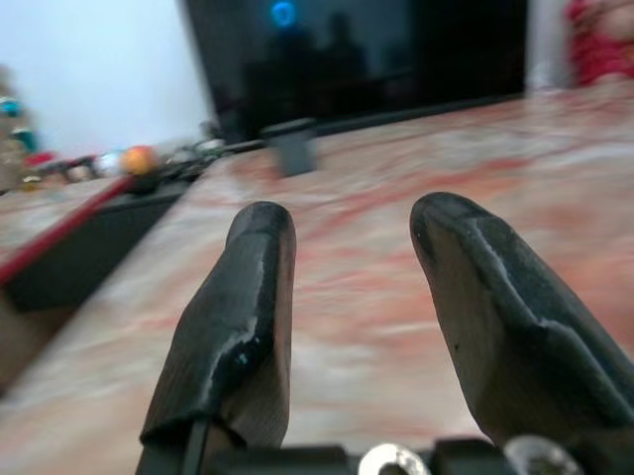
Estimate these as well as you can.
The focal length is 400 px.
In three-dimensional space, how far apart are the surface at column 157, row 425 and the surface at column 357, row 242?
323 millimeters
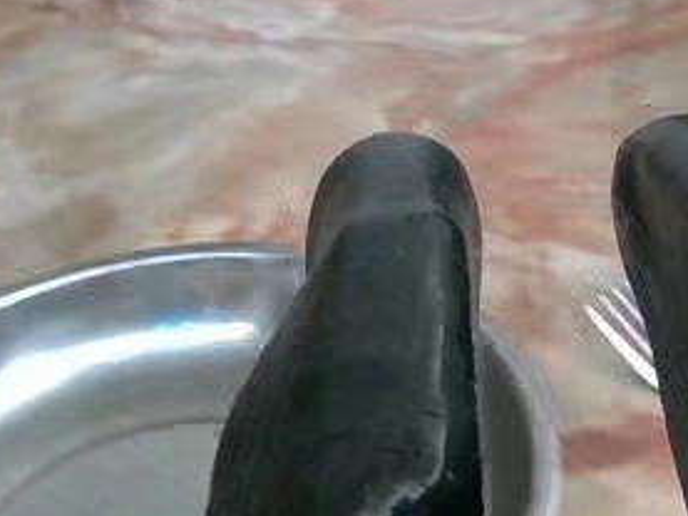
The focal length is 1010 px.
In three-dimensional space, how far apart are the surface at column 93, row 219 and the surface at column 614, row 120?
233 millimeters
